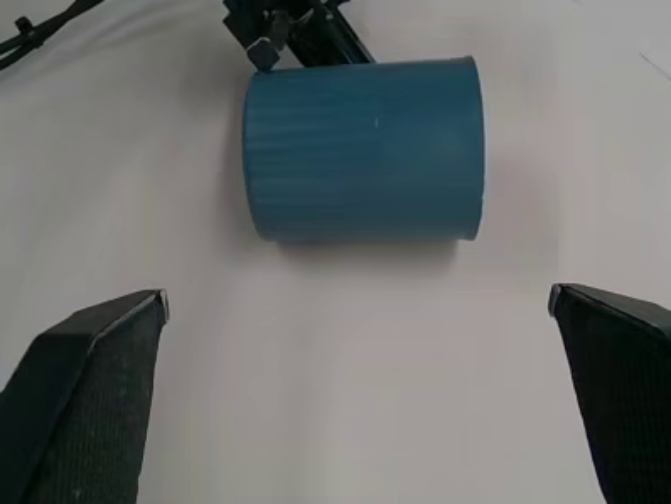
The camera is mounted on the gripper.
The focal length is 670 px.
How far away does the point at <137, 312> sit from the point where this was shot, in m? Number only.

0.087

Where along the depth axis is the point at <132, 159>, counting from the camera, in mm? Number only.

335

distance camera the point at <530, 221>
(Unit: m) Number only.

0.307

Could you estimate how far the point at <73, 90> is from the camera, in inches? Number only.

14.1

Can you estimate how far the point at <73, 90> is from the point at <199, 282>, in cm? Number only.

14.1

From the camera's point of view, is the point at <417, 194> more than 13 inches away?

No.

